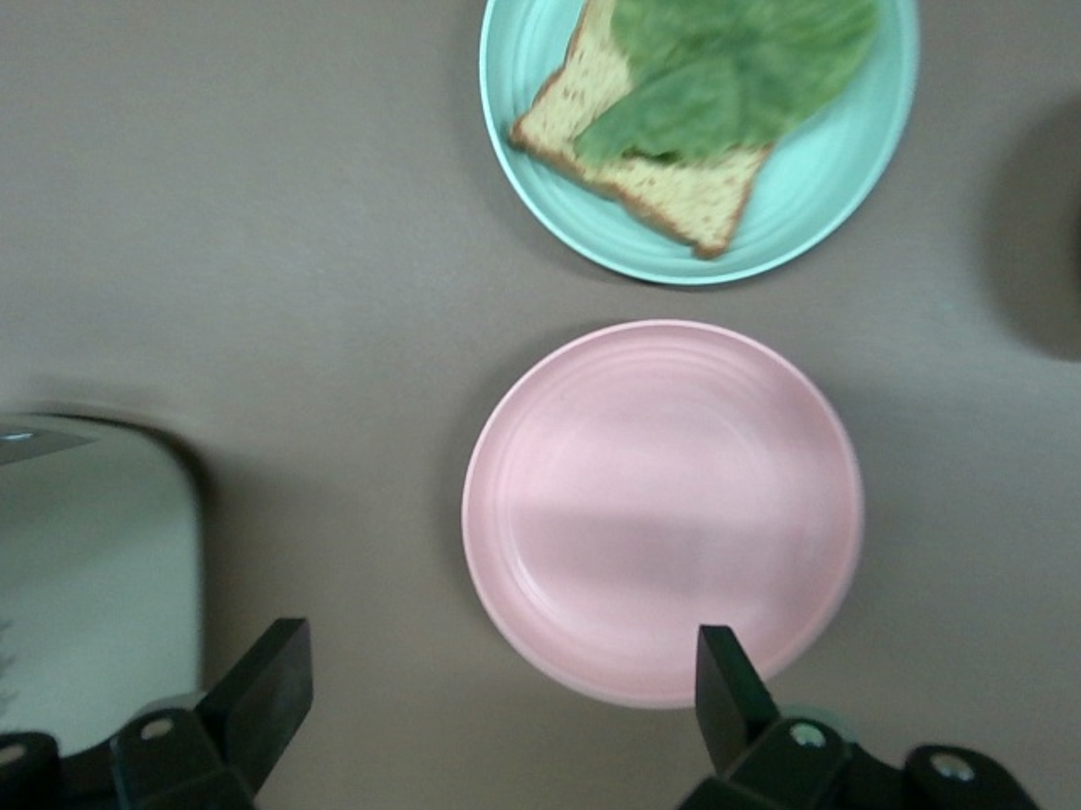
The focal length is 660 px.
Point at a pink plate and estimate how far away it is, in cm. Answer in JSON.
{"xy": [662, 481], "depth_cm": 34.7}
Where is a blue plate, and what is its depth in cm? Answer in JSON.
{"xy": [820, 172], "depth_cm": 31.5}
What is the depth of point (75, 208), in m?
0.336
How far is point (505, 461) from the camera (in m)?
0.339
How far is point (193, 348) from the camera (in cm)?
34.4
